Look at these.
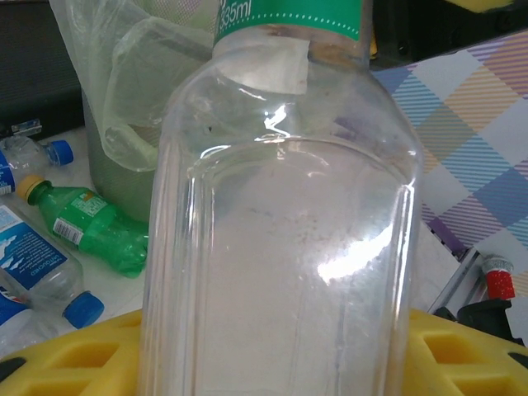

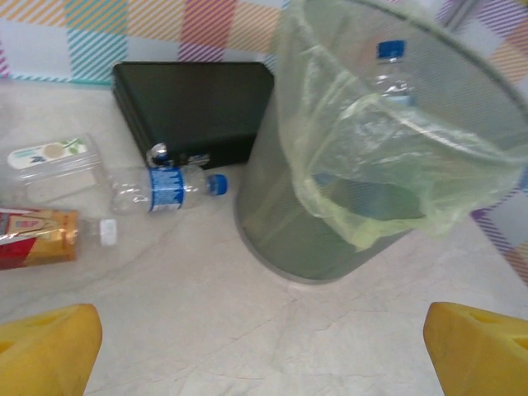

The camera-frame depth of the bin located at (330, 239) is 35 centimetres.
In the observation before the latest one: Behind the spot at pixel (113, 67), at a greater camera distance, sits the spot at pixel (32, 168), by 17 centimetres.
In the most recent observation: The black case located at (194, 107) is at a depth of 49 centimetres.
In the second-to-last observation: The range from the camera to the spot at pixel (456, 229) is 69 centimetres.
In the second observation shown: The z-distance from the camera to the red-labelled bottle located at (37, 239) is 31 centimetres.
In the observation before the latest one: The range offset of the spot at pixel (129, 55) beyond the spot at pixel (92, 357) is 12 centimetres.
